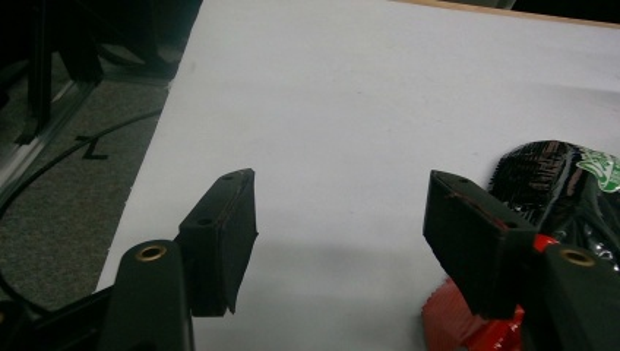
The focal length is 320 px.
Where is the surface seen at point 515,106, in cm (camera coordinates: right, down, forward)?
(14.9, -5.1, 22.9)

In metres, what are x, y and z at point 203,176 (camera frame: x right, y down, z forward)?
(-0.050, 0.000, 0.149)

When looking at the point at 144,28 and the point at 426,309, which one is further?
the point at 144,28

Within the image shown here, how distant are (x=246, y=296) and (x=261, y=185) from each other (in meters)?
0.05

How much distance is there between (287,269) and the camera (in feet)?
0.41

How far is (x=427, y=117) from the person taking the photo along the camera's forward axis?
0.20 meters

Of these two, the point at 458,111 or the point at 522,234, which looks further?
the point at 458,111

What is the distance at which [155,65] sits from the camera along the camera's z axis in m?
1.27

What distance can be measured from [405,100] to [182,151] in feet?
0.48

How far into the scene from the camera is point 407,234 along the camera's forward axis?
143 millimetres

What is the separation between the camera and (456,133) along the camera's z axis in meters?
0.20

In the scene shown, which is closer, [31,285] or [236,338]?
[236,338]

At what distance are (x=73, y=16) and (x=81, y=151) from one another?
0.44 metres

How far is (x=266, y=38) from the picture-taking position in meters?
0.24

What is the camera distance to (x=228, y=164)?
156mm

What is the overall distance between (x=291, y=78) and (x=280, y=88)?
1.5cm

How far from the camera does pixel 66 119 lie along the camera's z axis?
3.439 feet

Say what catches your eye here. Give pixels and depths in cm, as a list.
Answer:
- red pouch [556, 192]: 13.4 cm
